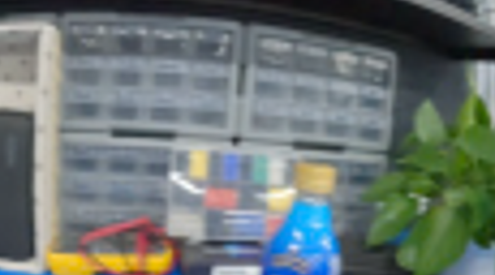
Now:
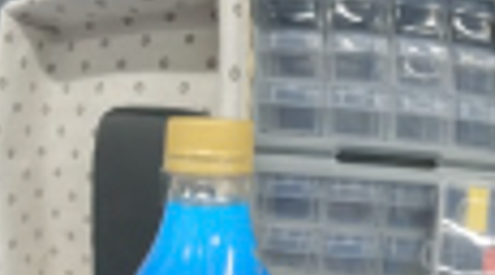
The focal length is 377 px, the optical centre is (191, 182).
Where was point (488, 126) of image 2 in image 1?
[215, 112]
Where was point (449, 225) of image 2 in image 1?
[177, 175]
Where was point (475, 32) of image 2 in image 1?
[213, 51]
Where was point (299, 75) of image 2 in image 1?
[89, 83]
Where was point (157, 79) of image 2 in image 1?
[3, 88]
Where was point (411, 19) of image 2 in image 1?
[166, 45]
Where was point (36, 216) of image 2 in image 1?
out of view
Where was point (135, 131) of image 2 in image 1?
out of view
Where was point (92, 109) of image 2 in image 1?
out of view
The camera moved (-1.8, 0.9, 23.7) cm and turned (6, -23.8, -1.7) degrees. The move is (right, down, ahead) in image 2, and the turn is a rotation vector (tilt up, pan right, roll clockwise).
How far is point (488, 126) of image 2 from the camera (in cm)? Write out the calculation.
Same point in image 1: (215, 112)
Lens distortion: too large to triangulate
Depth by eye ≈ 26.9 cm
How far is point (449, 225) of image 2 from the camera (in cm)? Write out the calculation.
Same point in image 1: (177, 175)
Lens distortion: too large to triangulate
Depth by eye ≈ 25.7 cm
